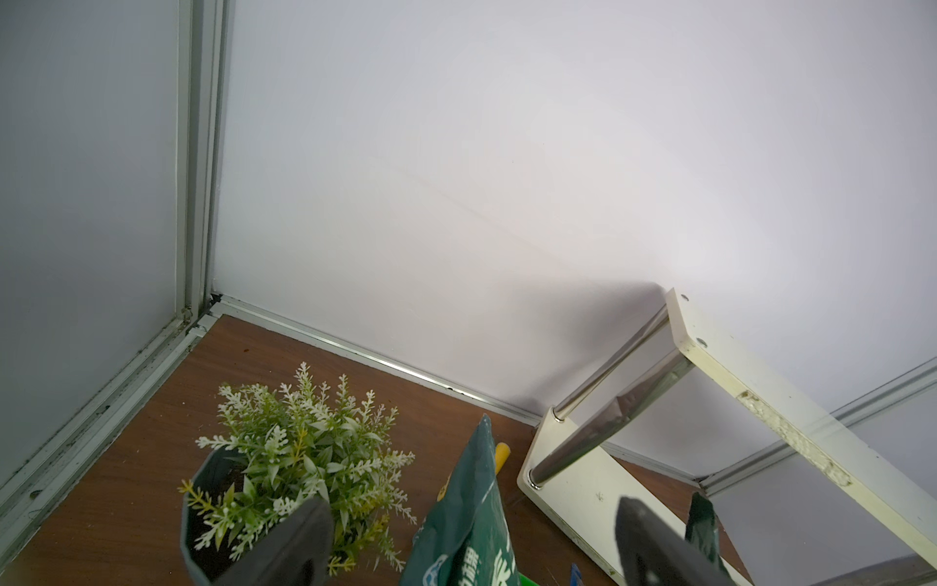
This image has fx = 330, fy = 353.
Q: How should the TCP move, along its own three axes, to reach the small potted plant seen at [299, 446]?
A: left: 11.4cm, then down: 8.9cm, then forward: 9.8cm
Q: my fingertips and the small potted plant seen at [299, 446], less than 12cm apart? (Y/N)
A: N
